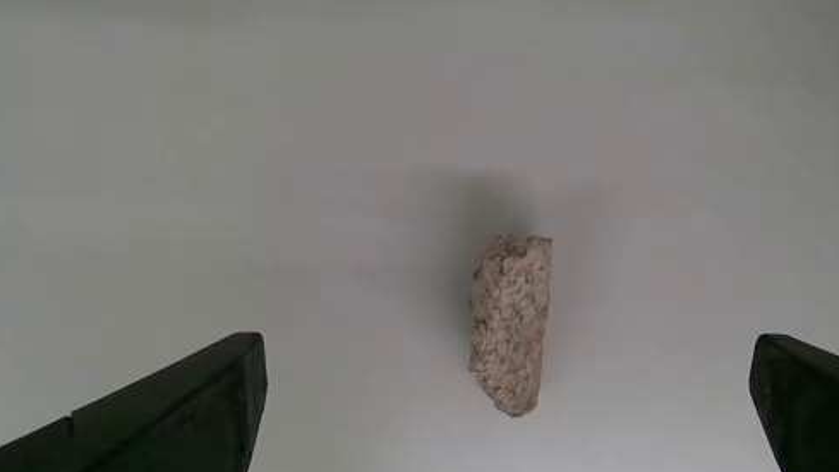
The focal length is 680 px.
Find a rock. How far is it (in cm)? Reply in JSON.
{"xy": [517, 266], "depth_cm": 21.4}
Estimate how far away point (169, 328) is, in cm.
24.8
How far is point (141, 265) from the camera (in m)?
0.244
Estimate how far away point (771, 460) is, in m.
0.275
